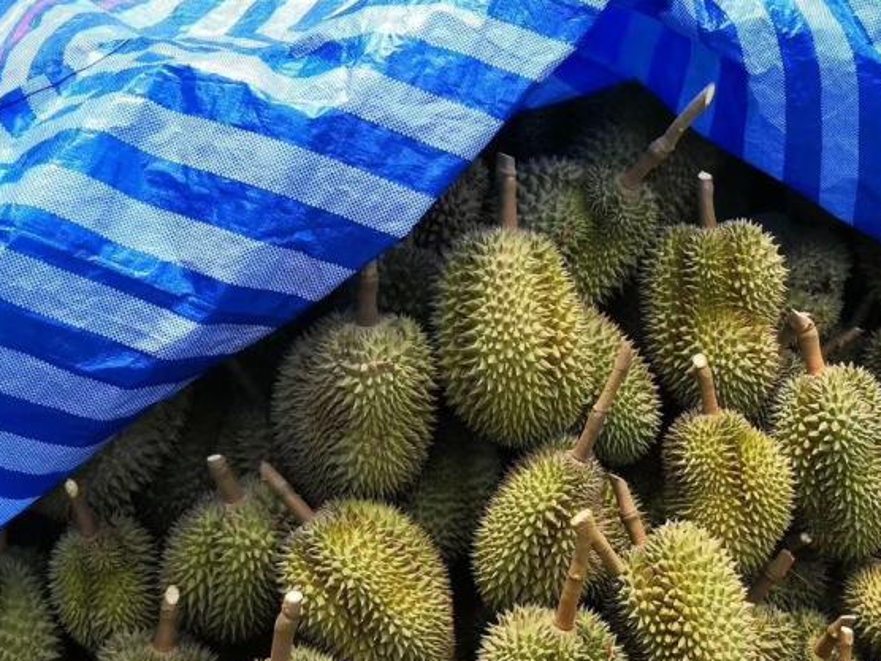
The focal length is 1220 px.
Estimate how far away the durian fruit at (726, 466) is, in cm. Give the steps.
Edge pixels: (697, 355), (750, 578)
Actual size ≈ 40.1 cm
Size in pixels = √((750 − 697)² + (578 − 355)²) = 229 px
Distance from the camera = focal length × actual size ÷ size in pixels = 1220 × 40.1 ÷ 229 = 213.6 cm
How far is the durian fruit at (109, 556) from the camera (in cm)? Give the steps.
Edge pixels: (77, 481), (73, 640)
Actual size ≈ 26.7 cm
Size in pixels = √((77 − 73)² + (640 − 481)²) = 159 px
Distance from the camera = focal length × actual size ÷ size in pixels = 1220 × 26.7 ÷ 159 = 204.9 cm
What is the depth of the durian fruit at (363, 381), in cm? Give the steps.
Edge pixels: (374, 262), (374, 500)
Actual size ≈ 38.8 cm
Size in pixels = 500 − 262 = 238 px
Distance from the camera = focal length × actual size ÷ size in pixels = 1220 × 38.8 ÷ 238 = 198.9 cm
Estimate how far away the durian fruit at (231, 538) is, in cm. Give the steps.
Edge pixels: (226, 459), (204, 639)
Actual size ≈ 29.5 cm
Size in pixels = √((226 − 204)² + (639 − 459)²) = 181 px
Distance from the camera = focal length × actual size ÷ size in pixels = 1220 × 29.5 ÷ 181 = 198.8 cm
